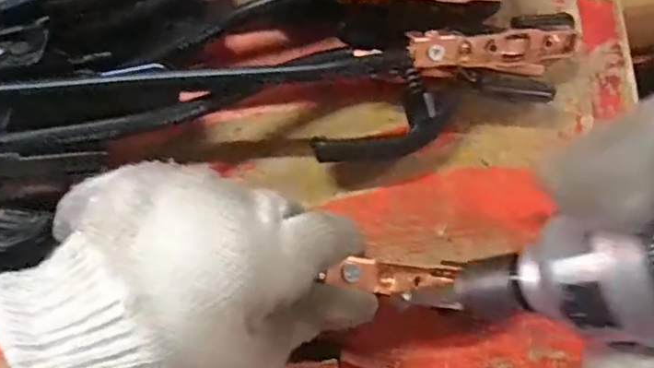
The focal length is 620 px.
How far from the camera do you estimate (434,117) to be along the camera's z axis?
0.973 ft

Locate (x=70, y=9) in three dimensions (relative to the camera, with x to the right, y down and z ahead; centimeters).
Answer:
(-11.8, -8.1, 28.1)

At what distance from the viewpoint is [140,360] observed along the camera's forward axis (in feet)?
0.661

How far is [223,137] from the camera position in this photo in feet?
1.033

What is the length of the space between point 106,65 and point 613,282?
0.243 meters

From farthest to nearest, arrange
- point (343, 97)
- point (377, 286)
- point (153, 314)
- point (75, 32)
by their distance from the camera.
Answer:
point (343, 97), point (75, 32), point (377, 286), point (153, 314)

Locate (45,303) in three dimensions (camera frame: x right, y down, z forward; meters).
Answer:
(-0.093, 0.039, 0.210)

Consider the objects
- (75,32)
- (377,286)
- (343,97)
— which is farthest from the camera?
(343,97)

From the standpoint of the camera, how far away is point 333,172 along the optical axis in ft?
1.026

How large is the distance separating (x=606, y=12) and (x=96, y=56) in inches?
10.48

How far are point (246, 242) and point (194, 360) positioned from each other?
4.2cm

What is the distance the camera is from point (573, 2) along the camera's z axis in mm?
328

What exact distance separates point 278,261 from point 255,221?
1.5cm

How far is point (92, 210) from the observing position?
0.714ft

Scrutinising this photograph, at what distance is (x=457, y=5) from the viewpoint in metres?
0.306

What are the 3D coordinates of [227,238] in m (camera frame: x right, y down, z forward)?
(-0.032, 0.017, 0.200)

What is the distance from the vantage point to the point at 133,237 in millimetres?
206

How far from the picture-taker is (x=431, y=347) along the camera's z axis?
29.6 cm

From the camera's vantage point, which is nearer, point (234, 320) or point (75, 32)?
point (234, 320)

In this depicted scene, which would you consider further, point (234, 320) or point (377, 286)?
point (377, 286)

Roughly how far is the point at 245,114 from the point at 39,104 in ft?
0.326

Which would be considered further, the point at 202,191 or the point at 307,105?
the point at 307,105

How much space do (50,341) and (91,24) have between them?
0.154 meters
